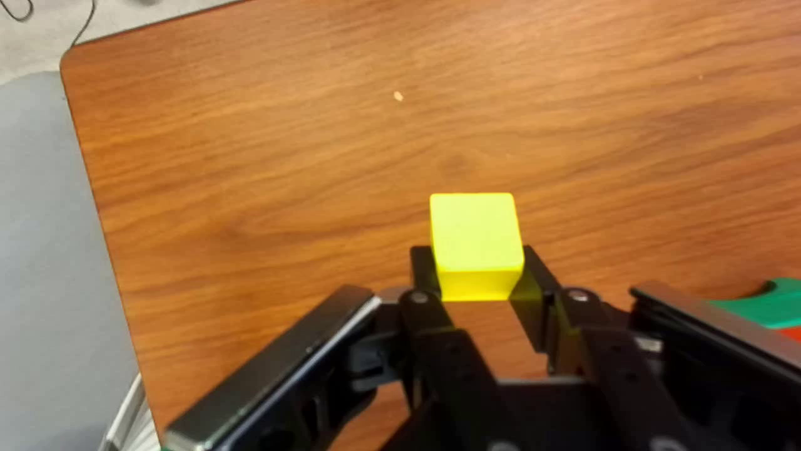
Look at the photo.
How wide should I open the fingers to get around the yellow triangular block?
Approximately 0.031 m.
